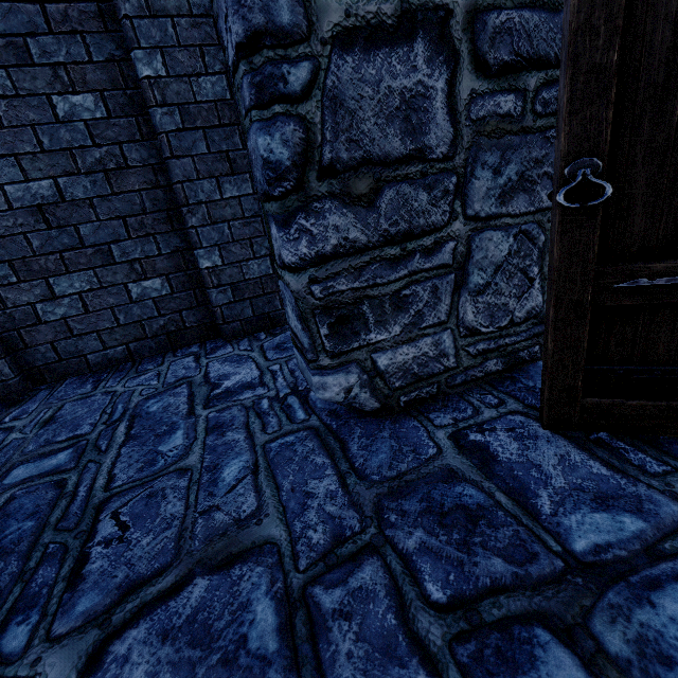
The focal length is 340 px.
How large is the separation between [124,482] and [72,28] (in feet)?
10.9

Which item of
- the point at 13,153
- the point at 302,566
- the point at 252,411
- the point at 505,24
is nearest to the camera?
the point at 302,566

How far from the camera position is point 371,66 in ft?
4.17

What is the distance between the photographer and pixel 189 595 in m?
1.12

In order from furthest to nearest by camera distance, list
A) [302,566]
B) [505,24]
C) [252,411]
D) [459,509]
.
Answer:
[252,411] > [505,24] > [459,509] > [302,566]

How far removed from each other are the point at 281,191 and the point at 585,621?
1.66m

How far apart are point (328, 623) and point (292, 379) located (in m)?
1.58

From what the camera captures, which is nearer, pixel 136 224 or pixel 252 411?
pixel 252 411

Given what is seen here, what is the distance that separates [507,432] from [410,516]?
2.13 feet

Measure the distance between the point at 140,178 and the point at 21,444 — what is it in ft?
7.42

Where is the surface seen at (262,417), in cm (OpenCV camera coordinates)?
(-46, 48, 204)

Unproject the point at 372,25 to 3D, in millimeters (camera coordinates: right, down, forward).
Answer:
(122, -1140, 1234)

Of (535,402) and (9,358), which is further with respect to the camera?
(9,358)

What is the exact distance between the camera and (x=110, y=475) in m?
1.78

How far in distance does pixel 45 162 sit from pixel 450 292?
3.33m

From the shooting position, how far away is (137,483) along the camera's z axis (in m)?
1.68

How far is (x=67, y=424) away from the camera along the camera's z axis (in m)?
2.39

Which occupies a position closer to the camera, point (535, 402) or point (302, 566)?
point (302, 566)

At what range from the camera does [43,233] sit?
113 inches

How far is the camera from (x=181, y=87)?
2.74m

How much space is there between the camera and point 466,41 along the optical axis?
137 centimetres

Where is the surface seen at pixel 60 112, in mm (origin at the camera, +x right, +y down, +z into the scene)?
(-2201, -1790, 2684)

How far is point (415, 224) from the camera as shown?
1.53 metres
